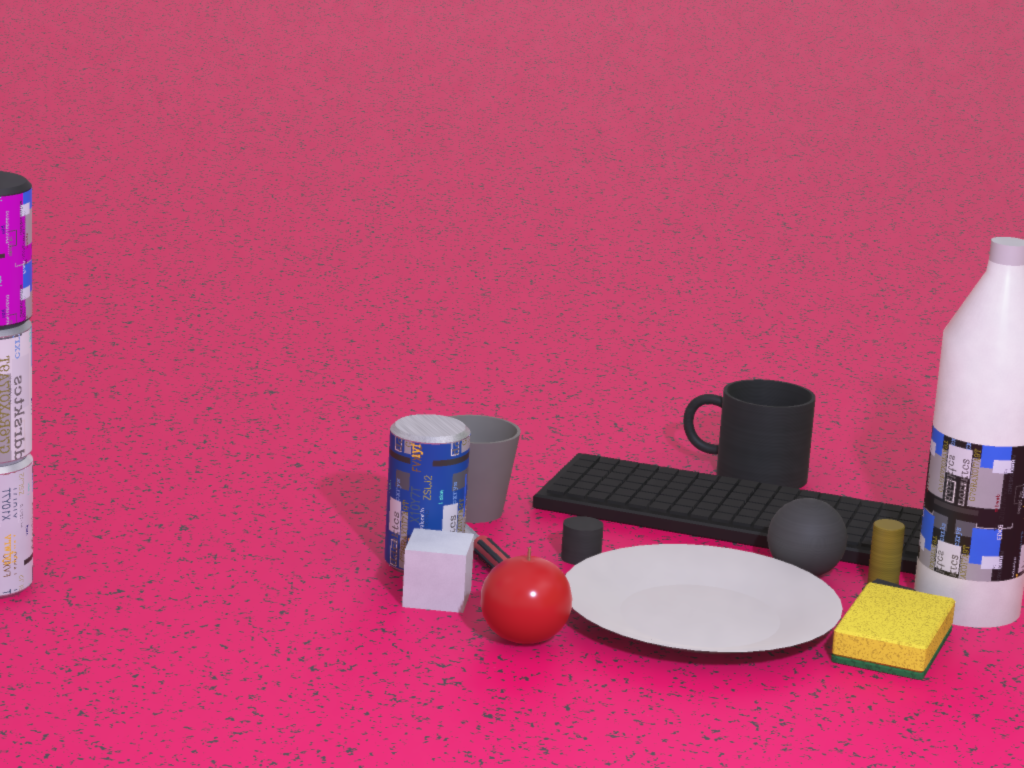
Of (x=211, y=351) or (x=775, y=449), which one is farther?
(x=211, y=351)

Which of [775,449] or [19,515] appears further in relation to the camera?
[775,449]

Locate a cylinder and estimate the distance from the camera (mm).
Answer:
(581,539), 2069 mm

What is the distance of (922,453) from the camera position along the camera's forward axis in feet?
7.91

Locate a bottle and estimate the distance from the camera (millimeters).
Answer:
(979, 452), 1954 millimeters

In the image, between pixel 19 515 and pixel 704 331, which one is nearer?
pixel 19 515

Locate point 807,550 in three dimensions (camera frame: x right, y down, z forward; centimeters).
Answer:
(24.5, 13.8, 204.4)

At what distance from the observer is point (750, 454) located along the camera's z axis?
227.1 cm

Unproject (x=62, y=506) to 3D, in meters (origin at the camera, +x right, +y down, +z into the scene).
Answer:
(-0.390, 0.106, 2.140)

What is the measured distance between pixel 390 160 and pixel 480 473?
57.74 inches

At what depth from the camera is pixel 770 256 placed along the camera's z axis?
10.269 ft

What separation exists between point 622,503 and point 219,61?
221.6cm

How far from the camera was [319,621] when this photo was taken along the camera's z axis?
1.93m

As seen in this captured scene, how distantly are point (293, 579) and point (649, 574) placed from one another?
29.4cm

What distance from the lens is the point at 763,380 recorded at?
233.3 centimetres

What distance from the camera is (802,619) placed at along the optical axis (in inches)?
77.35

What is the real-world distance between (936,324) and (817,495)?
69.6 cm

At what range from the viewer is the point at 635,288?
2.94 meters

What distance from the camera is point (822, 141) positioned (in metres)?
3.85
